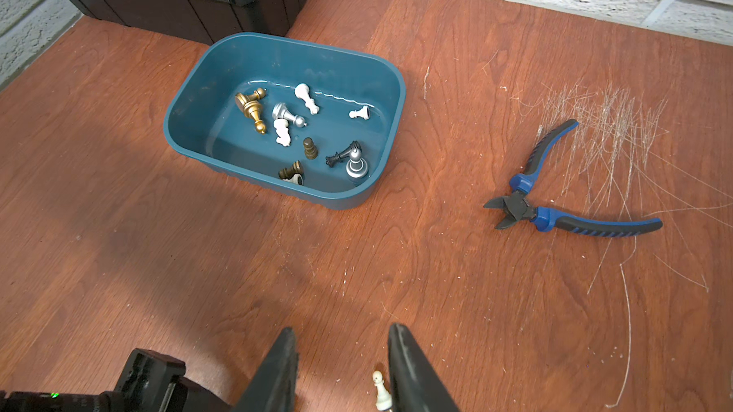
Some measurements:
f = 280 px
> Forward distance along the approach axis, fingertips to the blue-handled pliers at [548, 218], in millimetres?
158 mm
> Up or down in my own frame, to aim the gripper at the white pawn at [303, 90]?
Up
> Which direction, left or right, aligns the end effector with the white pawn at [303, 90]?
Left
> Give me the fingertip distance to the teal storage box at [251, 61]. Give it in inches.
14.2 in
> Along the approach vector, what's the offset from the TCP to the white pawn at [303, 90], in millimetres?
306 mm
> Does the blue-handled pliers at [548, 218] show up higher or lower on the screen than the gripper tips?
Higher
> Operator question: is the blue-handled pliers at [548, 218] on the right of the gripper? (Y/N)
Y
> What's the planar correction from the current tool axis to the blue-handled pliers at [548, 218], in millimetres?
Right: 187 mm; down: 52 mm
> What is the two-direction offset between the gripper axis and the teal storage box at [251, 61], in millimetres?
Left: 130 mm; up: 63 mm
